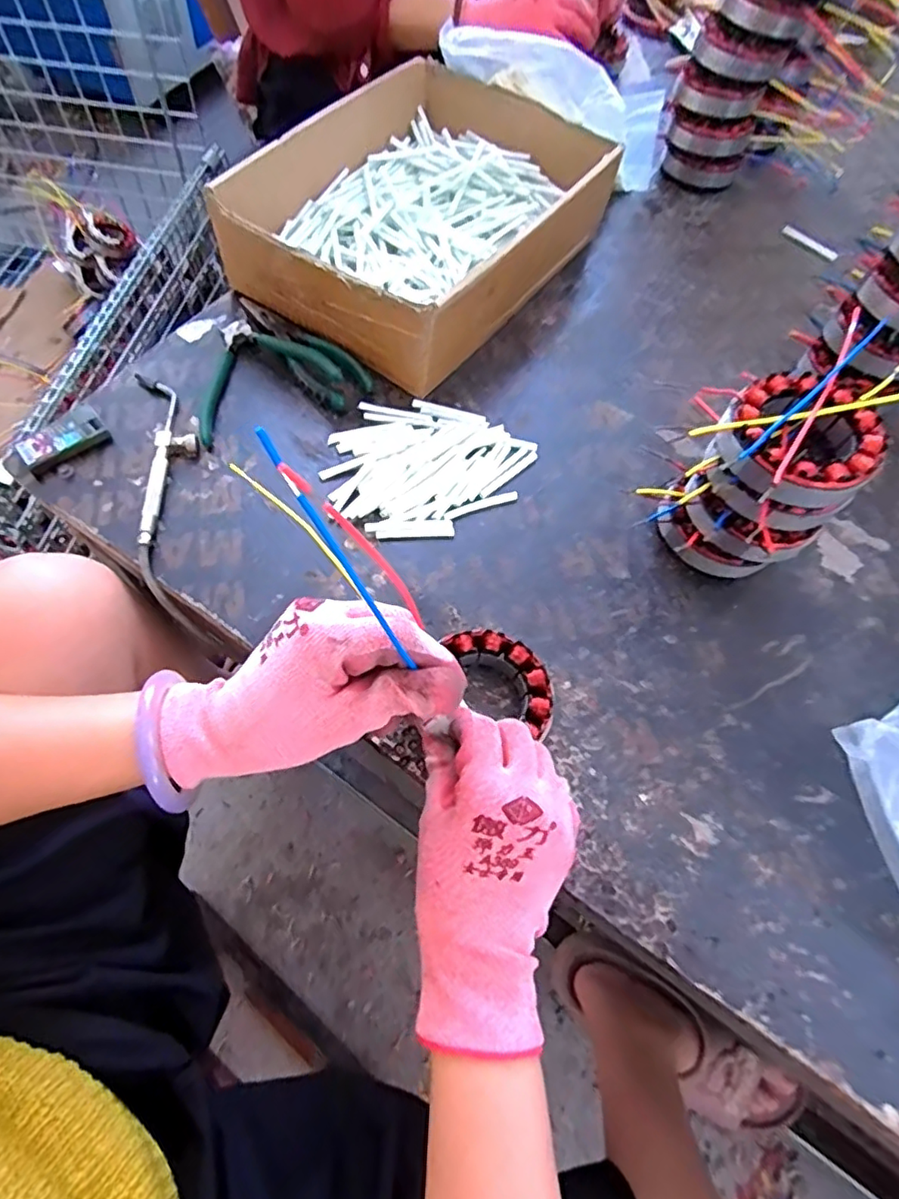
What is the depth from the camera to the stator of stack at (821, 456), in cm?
36.4
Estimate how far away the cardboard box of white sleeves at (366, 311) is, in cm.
57.7
